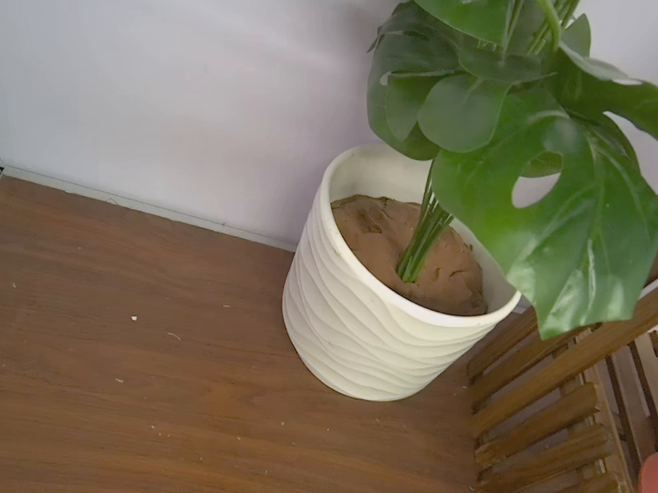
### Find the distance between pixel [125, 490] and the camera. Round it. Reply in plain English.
From the lens, pixel [125, 490] is about 34 centimetres away.

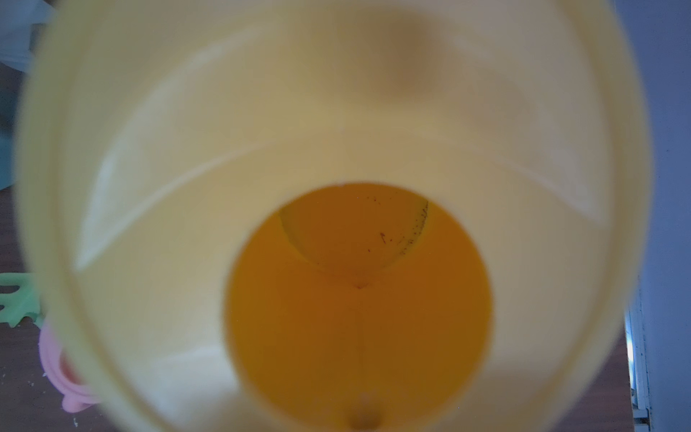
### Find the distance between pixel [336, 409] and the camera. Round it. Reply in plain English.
From the lens, pixel [336, 409] is about 6 centimetres away.

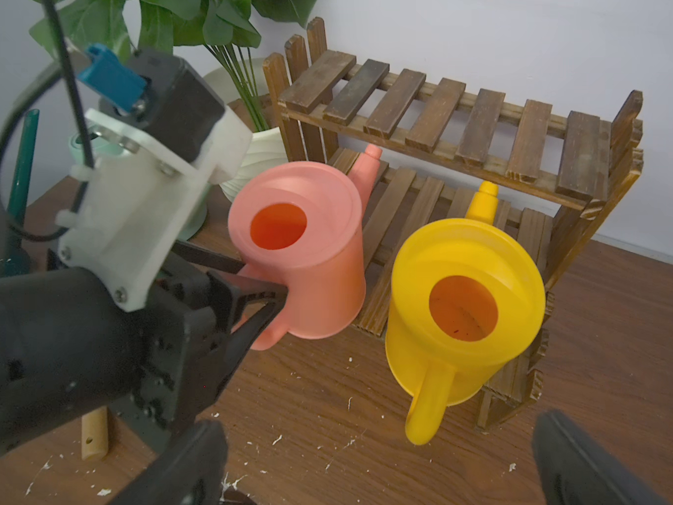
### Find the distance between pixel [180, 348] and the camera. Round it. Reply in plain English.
From the lens, pixel [180, 348] is about 15 centimetres away.

